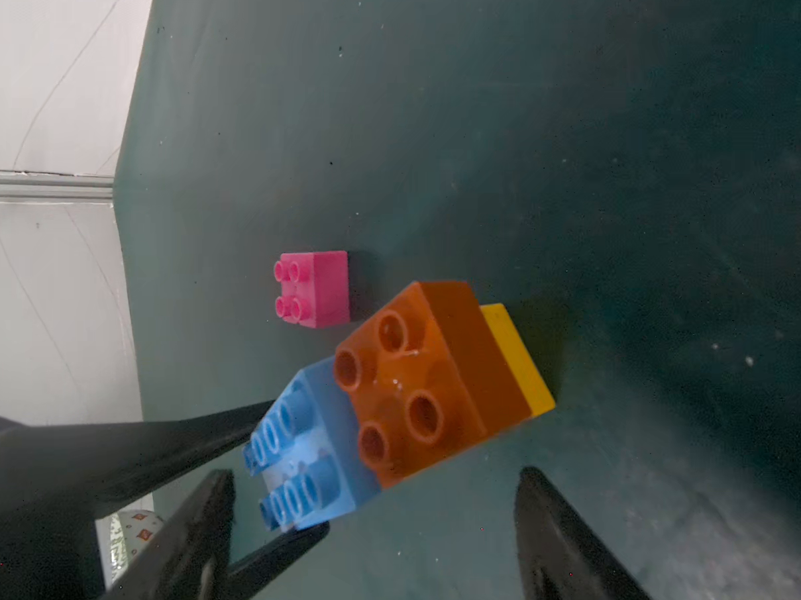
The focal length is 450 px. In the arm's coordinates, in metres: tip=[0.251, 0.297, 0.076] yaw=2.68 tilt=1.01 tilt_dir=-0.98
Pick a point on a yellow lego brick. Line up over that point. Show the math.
Yellow lego brick: pixel (542, 398)
Spot straight below the gripper: (530, 428)
Gap right in the picture ~ 0.002 m
Gap up in the picture ~ 0.008 m
Picture right, in the arm's axes = (cos(yaw), sin(yaw)) = (cos(2.68), sin(2.68)) = (-0.895, 0.445)
Picture up, in the arm's axes = (-sin(yaw), cos(yaw)) = (-0.445, -0.895)
Move = gap right * picture right + gap up * picture up = 0.002 * (-0.895, 0.445) + 0.008 * (-0.445, -0.895) = (-0.005, -0.006) m
Goal = tip + move = (0.251, 0.297) + (-0.005, -0.006) = (0.246, 0.291) m
Length of the move = sqrt((-0.005)**2 + (-0.006)**2) = 0.008 m
Already lined up (within 0.02 m)? 0.008 < 0.02, so yes
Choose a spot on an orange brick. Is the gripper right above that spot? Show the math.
Orange brick: pixel (423, 373)
Spot straight below the gripper: (530, 428)
Gap right in the picture ~ 0.010 m, ignoring height (the point only appears left of the landing spot because of the viewpoint)
Gap up in the picture ~ 0.026 m
Picture right, in the arm's axes = (cos(yaw), sin(yaw)) = (cos(2.68), sin(2.68)) = (-0.895, 0.445)
Picture up, in the arm's axes = (-sin(yaw), cos(yaw)) = (-0.445, -0.895)
Move = gap right * picture right + gap up * picture up = 0.010 * (-0.895, 0.445) + 0.026 * (-0.445, -0.895) = (-0.021, -0.019) m
Goal = tip + move = (0.251, 0.297) + (-0.021, -0.019) = (0.230, 0.278) m
Length of the move = sqrt((-0.021)**2 + (-0.019)**2) = 0.028 m
Lined up (within 0.02 m)? 0.028 >= 0.02, so no
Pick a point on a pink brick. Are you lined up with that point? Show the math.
Pink brick: pixel (313, 302)
Spot straight below the gripper: (530, 428)
Gap right in the picture ~ -0.100 m
Gap up in the picture ~ 0.023 m
Picture right, in the arm's axes = (cos(yaw), sin(yaw)) = (cos(2.68), sin(2.68)) = (-0.895, 0.445)
Picture up, in the arm's axes = (-sin(yaw), cos(yaw)) = (-0.445, -0.895)
Move = gap right * picture right + gap up * picture up = -0.100 * (-0.895, 0.445) + 0.023 * (-0.445, -0.895) = (0.079, -0.065) m
Goal = tip + move = (0.251, 0.297) + (0.079, -0.065) = (0.330, 0.232) m
Length of the move = sqrt(0.079**2 + (-0.065)**2) = 0.102 m
Lined up (within 0.02 m)? 0.102 >= 0.02, so no
